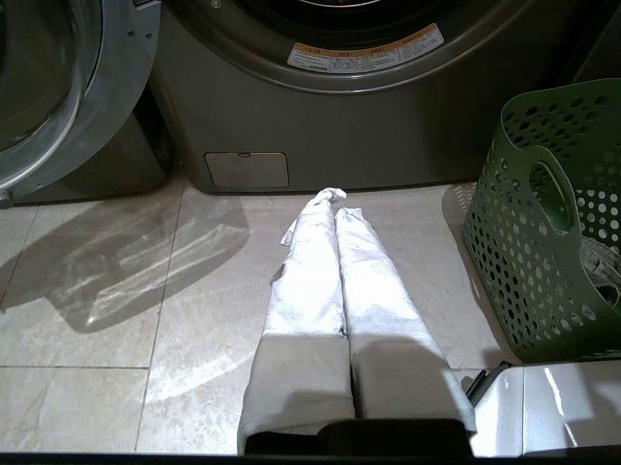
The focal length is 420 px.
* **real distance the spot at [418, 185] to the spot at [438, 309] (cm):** 28.2
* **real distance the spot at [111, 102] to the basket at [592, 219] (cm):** 83.9
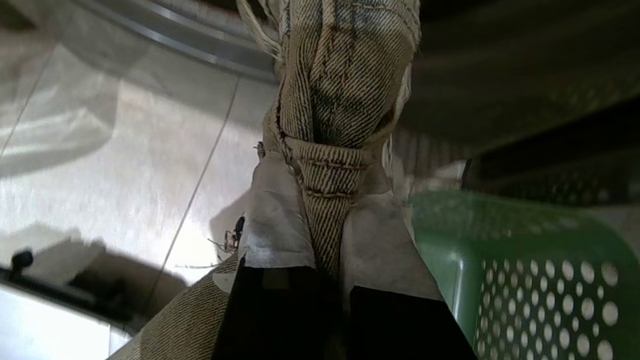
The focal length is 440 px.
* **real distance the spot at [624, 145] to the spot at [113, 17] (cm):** 48.5
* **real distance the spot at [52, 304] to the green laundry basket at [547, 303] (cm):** 56.9
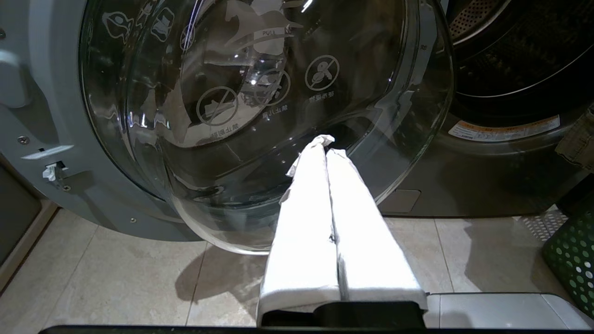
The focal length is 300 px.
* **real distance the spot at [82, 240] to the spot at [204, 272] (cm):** 37.9
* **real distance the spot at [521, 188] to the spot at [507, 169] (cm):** 11.0
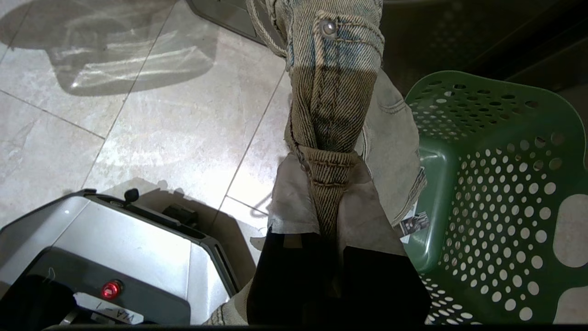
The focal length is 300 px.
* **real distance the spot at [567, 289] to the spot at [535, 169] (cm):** 18.6
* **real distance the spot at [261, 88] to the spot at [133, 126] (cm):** 33.2
